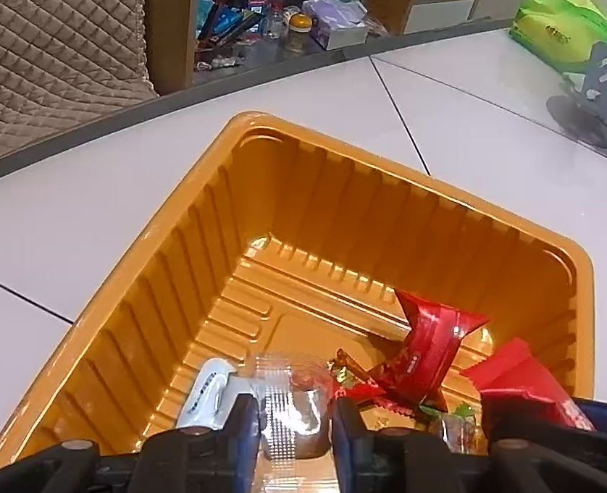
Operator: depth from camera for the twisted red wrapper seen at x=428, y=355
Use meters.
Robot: Roughly 0.25 meters from the viewpoint.
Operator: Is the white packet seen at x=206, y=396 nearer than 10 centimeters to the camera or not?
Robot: No
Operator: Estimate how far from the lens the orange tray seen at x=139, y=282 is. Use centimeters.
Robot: Estimated at 21 centimeters.
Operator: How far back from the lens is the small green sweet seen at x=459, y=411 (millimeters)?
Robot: About 263 millimeters.
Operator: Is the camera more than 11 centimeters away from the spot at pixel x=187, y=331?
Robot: Yes
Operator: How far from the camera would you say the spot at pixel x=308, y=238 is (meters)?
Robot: 0.32 meters.
